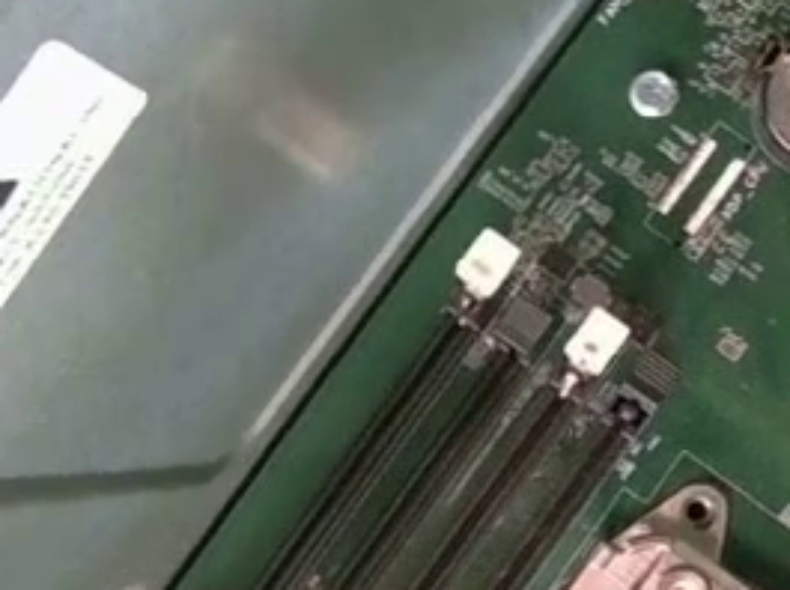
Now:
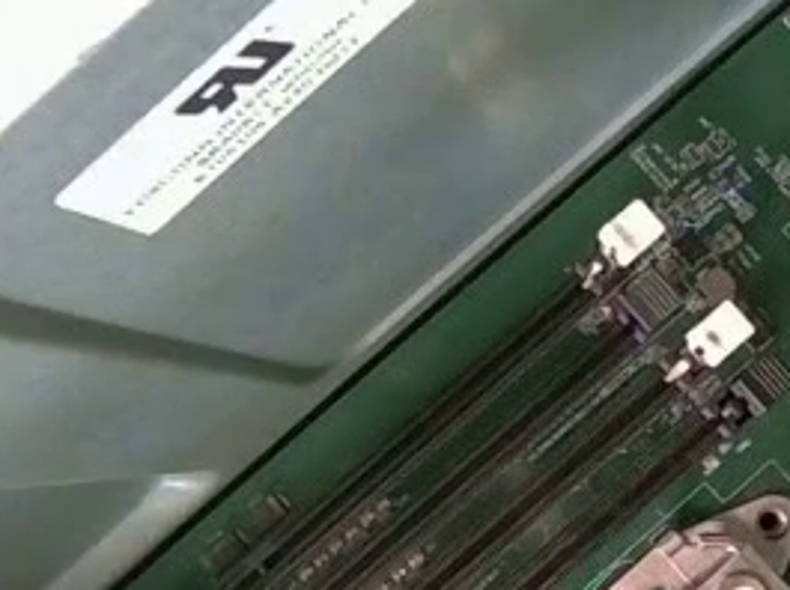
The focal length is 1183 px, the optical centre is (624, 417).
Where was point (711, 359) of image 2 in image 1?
[594, 367]
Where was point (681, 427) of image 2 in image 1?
[586, 439]
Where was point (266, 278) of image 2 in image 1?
[105, 397]
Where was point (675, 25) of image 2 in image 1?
[479, 51]
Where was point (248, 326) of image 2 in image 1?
[107, 445]
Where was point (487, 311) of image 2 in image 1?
[374, 368]
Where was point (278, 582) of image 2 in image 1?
out of view
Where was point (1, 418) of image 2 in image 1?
out of view
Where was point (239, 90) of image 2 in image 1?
out of view
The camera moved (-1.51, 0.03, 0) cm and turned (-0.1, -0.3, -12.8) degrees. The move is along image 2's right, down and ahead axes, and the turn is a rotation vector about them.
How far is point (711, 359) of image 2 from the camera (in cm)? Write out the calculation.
In image 1: (594, 367)
Lens distortion: small
Corrected for the turn = (594, 367) rotated by (0.1, 0.3, 12.8) degrees = (612, 360)
Shift in x = 612 − 711 = -99 px
Pixels from centre = 612 − 624 = -12 px
Depth = (focal length × move right − pixels from centre × move ahead) / shift = (1183 × (-1.51) − (-12) × 0) / (-99) = (-1786.33 − 0) / (-99) = -1786.33 / (-99) = 18.0 cm
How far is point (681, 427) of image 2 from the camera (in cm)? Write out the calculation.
In image 1: (586, 439)
Lens distortion: small
Corrected for the turn = (586, 439) rotated by (0.1, 0.3, 12.8) degrees = (588, 429)
Shift in x = 588 − 681 = -93 px
Pixels from centre = 588 − 624 = -36 px
Depth = (focal length × move right − pixels from centre × move ahead) / shift = (1183 × (-1.51) − (-36) × 0) / (-93) = (-1786.33 − 0) / (-93) = -1786.33 / (-93) = 19.2 cm
